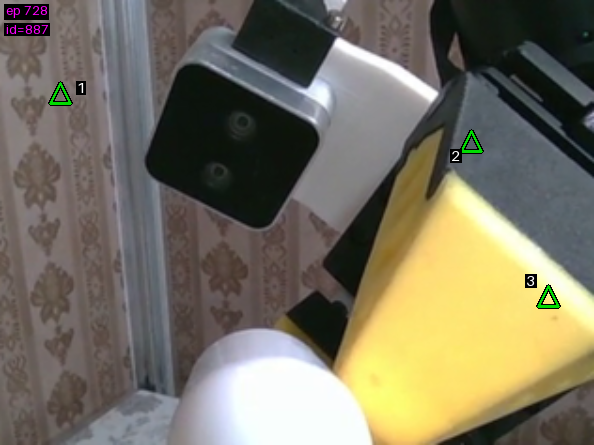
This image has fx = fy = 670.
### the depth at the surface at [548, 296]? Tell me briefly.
0.094 metres or so.

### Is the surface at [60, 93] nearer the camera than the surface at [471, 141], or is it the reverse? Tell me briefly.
the surface at [471, 141]

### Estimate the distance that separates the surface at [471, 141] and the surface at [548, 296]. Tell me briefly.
It's about 0.030 metres.

